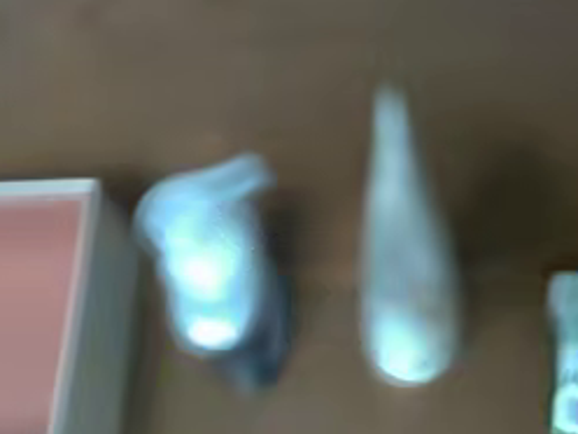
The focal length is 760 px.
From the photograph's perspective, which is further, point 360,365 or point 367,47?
point 367,47

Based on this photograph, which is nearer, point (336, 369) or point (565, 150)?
point (336, 369)

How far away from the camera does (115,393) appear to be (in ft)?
1.433

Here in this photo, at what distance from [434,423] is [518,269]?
0.103 metres

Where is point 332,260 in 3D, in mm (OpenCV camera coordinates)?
(25, 27, 476)

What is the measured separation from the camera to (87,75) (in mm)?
574

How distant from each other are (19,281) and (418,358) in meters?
0.276

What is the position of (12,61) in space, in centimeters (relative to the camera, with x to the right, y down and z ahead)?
(-22.4, -12.6, 59.4)

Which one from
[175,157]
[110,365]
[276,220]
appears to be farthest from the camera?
[175,157]

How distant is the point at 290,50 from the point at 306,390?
0.246m

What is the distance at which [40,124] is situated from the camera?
0.561 meters

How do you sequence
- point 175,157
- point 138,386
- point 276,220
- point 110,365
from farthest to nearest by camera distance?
point 175,157, point 276,220, point 138,386, point 110,365

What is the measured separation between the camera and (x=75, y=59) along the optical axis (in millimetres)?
583

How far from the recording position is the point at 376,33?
545mm

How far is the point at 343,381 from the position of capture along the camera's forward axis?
1.448 feet

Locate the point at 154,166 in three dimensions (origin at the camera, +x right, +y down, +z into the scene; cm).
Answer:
(-9.5, -3.5, 52.7)

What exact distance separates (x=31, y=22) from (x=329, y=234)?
12.58 inches

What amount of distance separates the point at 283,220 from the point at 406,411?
14.2 centimetres

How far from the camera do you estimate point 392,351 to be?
38.5cm

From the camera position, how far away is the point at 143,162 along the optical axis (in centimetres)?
53.0

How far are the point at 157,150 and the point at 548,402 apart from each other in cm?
29.6

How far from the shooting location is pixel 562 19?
525 mm

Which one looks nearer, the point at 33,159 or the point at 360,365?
the point at 360,365
